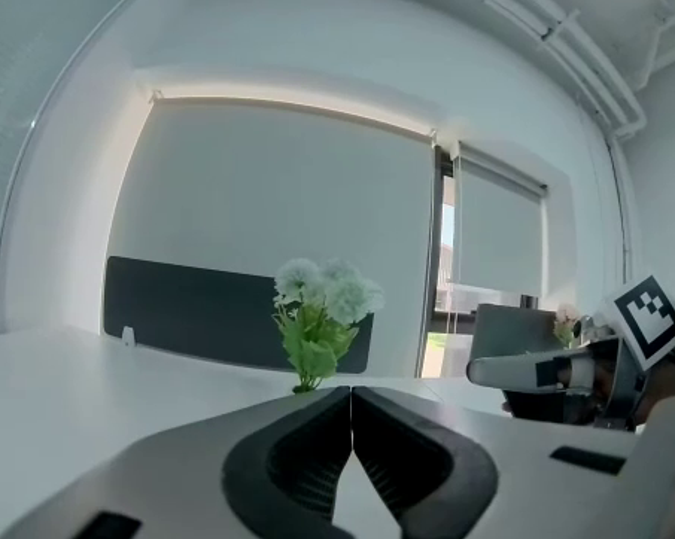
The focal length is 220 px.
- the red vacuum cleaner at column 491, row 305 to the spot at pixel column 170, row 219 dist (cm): not found
- depth of the flowers at column 325, row 300 (cm): 22
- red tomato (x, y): no red tomato in view
